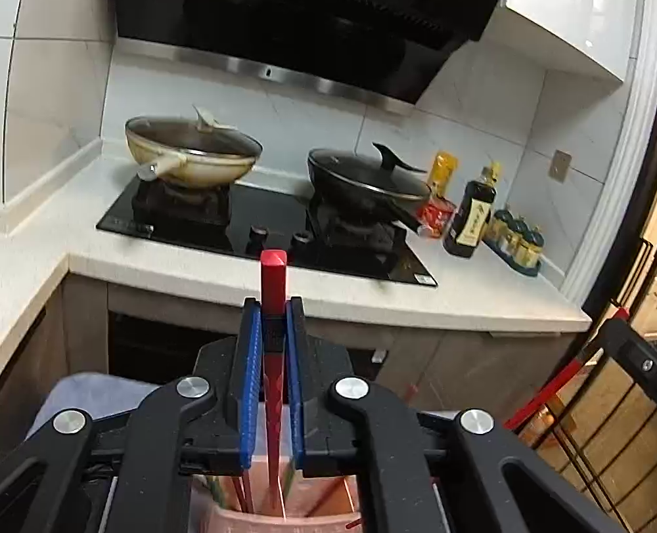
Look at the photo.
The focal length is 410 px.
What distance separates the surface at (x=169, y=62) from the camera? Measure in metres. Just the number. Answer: 0.98
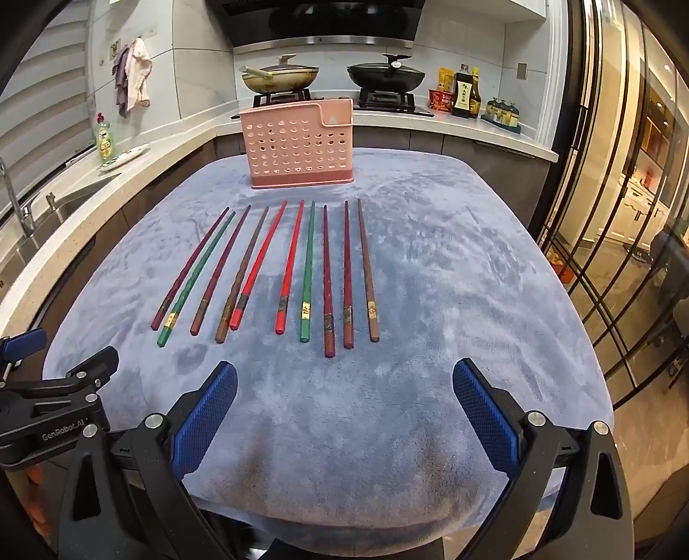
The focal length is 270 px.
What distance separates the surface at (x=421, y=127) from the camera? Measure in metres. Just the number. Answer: 0.76
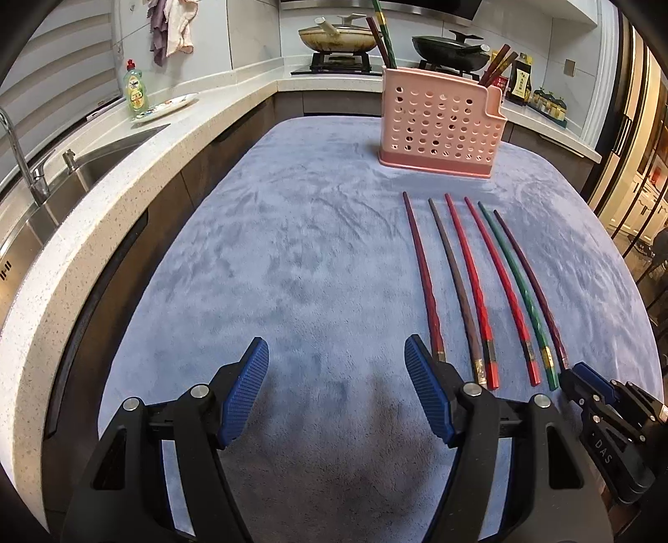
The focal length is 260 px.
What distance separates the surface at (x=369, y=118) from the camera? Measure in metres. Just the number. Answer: 0.49
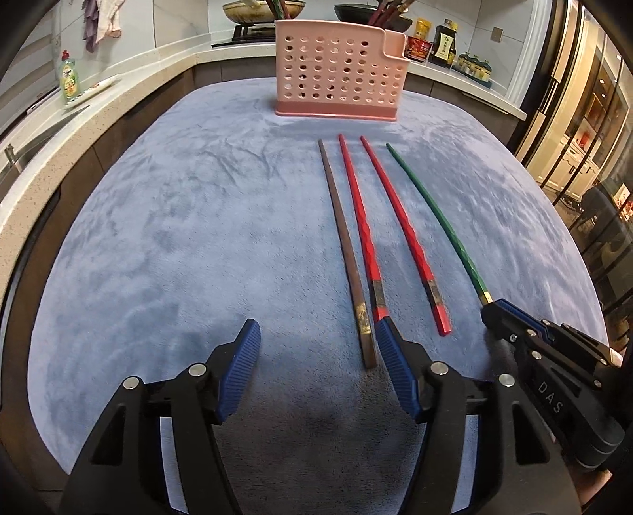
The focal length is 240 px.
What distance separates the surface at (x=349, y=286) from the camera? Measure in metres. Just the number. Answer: 0.16
